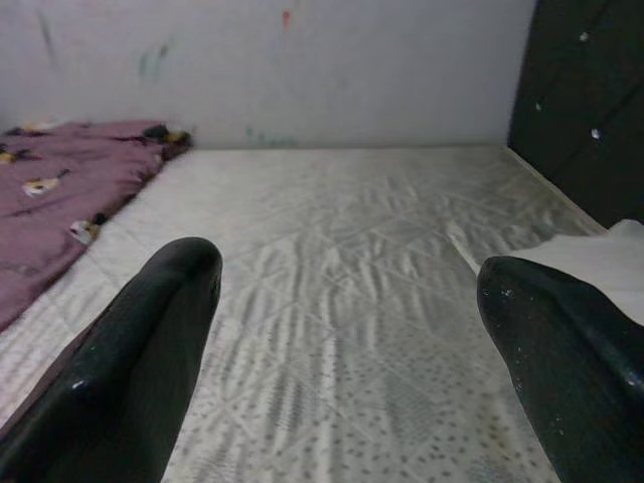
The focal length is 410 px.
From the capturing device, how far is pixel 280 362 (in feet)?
1.88

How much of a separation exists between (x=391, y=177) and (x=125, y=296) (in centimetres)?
109.3

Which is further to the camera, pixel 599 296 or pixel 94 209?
pixel 94 209

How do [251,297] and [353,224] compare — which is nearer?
[251,297]

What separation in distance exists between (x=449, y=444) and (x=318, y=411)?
0.513 ft

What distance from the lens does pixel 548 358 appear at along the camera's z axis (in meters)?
0.07

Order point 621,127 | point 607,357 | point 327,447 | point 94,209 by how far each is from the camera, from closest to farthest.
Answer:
point 607,357, point 327,447, point 621,127, point 94,209

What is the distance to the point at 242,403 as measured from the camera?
519 millimetres

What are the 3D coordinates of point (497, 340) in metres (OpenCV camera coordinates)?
(0.040, 0.023, 0.095)

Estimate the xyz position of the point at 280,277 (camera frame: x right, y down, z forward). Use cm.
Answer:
(-8.2, 6.6, 74.9)

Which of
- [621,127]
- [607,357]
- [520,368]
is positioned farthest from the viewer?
[621,127]

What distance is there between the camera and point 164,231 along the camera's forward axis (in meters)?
0.90

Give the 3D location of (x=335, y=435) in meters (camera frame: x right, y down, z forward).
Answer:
(0.012, 0.226, 0.478)

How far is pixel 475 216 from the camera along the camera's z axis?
0.93 m

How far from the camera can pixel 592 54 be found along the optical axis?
0.89 m

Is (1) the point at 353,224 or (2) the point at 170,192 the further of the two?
(2) the point at 170,192

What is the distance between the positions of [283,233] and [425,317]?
14.40 inches

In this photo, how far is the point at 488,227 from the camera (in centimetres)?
88.5

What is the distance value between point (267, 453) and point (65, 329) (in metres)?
0.40

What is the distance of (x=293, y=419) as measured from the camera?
0.50 meters

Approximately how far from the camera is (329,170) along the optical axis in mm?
1185

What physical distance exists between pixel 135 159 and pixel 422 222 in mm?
825

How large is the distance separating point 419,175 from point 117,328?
112.7 centimetres
